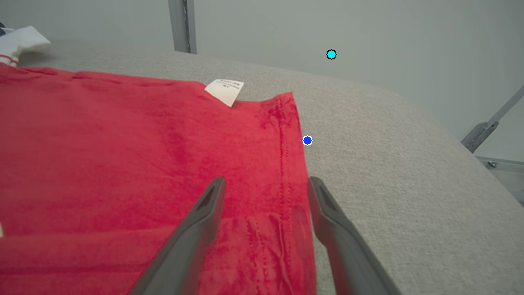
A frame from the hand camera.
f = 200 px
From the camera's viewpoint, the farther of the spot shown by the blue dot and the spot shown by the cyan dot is the spot shown by the cyan dot.
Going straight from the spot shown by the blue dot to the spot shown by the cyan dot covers fifty-one centimetres.
